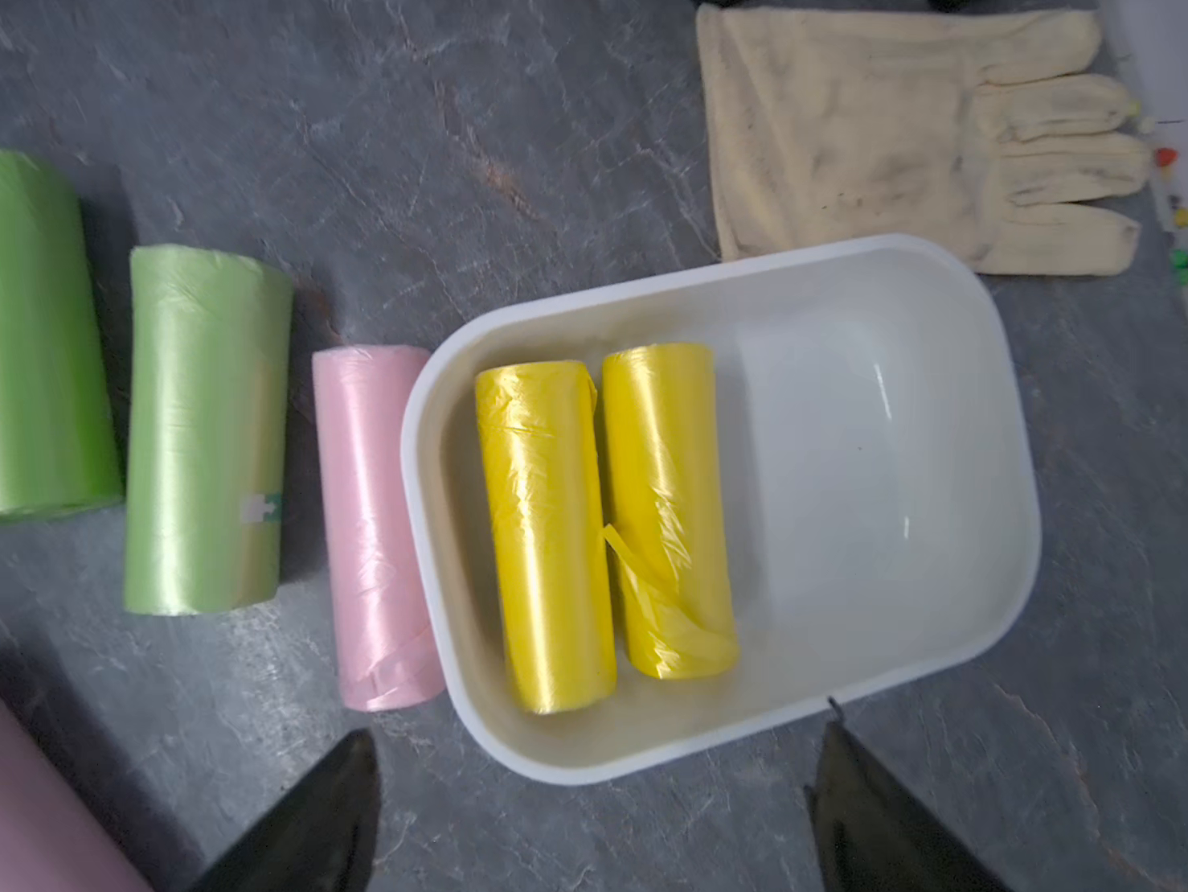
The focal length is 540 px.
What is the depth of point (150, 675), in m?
0.23
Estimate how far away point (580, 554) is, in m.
0.21
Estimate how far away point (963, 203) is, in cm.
27.8
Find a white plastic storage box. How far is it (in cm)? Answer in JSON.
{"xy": [881, 507], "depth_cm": 27.6}
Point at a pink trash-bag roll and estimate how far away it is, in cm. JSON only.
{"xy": [388, 659], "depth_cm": 19.9}
